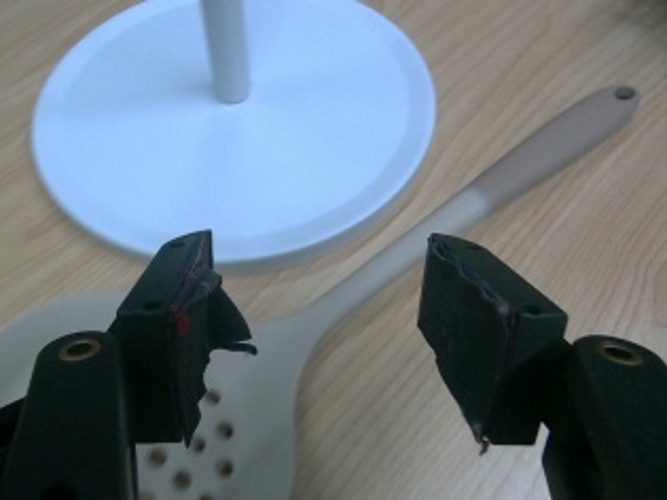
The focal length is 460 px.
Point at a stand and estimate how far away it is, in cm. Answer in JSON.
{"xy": [236, 128], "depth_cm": 23.4}
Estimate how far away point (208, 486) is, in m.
0.154
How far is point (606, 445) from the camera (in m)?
0.055
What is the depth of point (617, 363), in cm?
6.5
